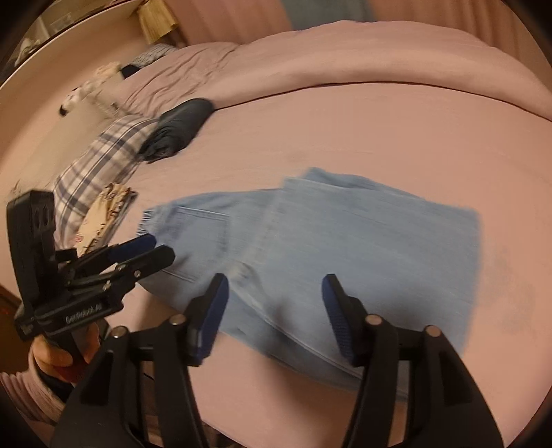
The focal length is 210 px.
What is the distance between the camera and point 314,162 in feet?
0.948

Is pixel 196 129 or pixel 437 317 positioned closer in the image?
pixel 437 317

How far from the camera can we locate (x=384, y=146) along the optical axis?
260mm

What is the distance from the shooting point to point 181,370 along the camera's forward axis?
52 millimetres

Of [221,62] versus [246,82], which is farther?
[221,62]

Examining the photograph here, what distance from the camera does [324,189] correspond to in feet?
0.803

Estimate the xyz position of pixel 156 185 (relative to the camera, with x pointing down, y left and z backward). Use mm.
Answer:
(-98, 289, -451)

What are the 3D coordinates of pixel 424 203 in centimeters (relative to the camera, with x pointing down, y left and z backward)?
(-2.4, -16.0, -18.8)

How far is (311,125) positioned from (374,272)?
0.926ft

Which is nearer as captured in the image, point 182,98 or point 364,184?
point 364,184

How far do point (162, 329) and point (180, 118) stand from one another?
1.918 feet

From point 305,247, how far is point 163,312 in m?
0.205

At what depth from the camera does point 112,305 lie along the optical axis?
0.127 metres

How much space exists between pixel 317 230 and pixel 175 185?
327 mm

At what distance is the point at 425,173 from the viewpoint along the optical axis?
212 mm

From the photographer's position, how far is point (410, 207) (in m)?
0.193

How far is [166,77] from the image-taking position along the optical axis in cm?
71.4
